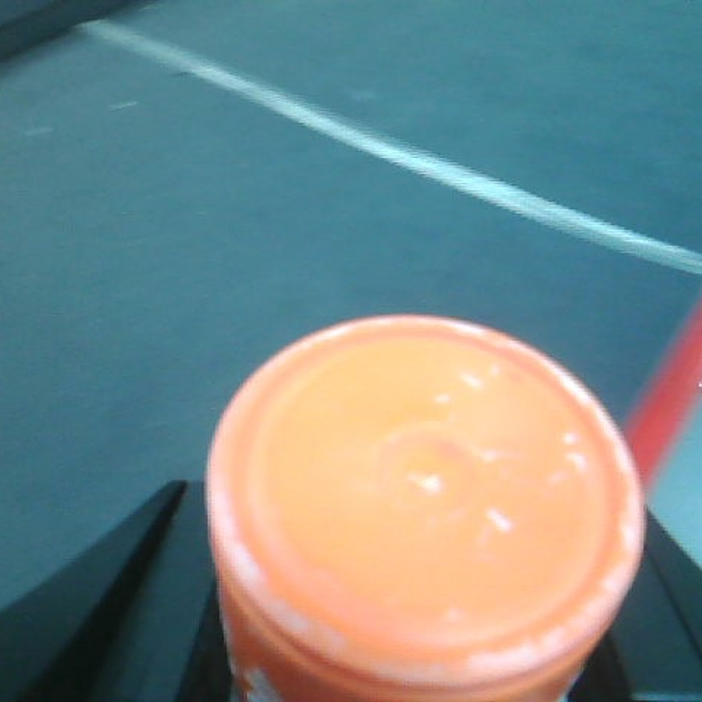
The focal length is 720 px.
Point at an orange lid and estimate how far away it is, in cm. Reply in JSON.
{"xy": [424, 484], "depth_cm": 8.2}
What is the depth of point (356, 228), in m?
0.677
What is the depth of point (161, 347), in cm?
57.6
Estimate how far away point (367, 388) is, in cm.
9.2
